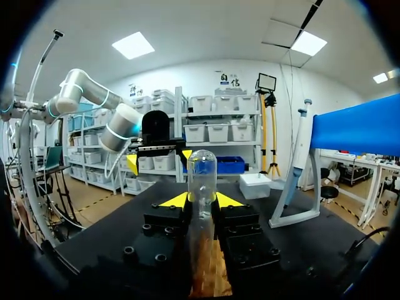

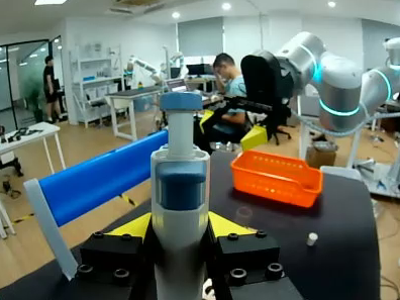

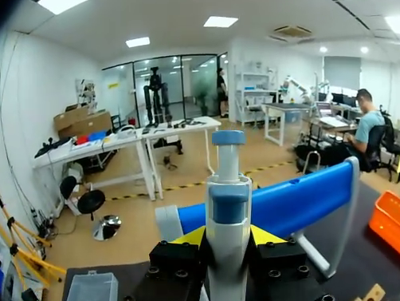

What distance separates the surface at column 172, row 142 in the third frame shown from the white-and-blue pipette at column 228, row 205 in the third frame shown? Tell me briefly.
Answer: It's about 3.0 m.
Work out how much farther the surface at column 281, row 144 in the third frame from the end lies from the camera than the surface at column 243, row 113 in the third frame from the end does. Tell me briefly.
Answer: About 0.4 m further away.
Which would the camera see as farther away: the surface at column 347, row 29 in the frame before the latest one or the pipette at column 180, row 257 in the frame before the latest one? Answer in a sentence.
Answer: The surface at column 347, row 29 in the frame before the latest one, it's more distant.
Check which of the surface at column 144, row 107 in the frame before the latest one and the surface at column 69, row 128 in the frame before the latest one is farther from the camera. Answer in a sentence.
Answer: The surface at column 144, row 107 in the frame before the latest one is more distant.
